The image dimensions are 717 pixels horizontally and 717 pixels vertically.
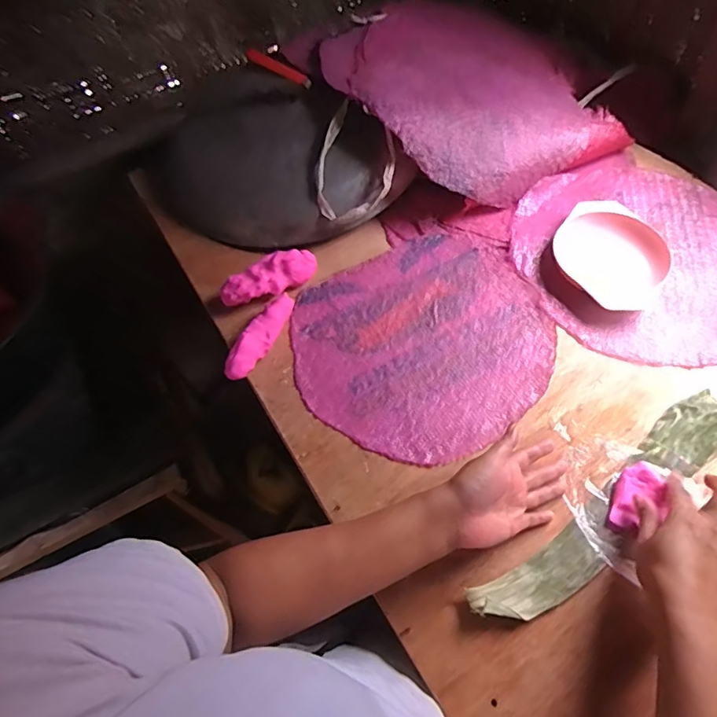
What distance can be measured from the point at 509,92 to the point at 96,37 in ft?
2.765

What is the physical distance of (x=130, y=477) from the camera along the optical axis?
3.107 feet

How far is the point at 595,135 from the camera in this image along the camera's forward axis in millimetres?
751

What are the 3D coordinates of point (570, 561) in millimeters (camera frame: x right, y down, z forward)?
(213, 204, 493)

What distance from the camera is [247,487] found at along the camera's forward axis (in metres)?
1.419

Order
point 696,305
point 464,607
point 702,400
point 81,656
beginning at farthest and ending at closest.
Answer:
point 696,305
point 702,400
point 464,607
point 81,656

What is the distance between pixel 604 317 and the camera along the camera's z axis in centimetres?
63.2

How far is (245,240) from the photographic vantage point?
75.6 cm

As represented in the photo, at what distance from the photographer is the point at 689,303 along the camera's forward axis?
2.094 ft

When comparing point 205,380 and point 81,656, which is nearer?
point 81,656

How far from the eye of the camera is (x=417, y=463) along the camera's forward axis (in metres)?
0.557

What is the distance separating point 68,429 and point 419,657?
70.5cm

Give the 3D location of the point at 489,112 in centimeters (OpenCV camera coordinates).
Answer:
(19.4, -36.4, 72.9)

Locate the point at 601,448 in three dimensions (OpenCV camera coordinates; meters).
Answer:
(0.272, 0.101, 0.550)

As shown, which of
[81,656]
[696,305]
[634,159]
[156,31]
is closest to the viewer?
[81,656]

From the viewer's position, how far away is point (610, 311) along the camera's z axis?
628 mm

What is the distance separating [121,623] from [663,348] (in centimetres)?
63.4

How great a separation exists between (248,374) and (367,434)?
172 mm

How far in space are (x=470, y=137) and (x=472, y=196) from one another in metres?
0.083

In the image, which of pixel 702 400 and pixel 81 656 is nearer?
pixel 81 656

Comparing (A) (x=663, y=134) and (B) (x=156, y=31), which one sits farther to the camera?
(B) (x=156, y=31)

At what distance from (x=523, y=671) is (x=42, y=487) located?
2.672 ft

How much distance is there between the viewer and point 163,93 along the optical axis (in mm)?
1125
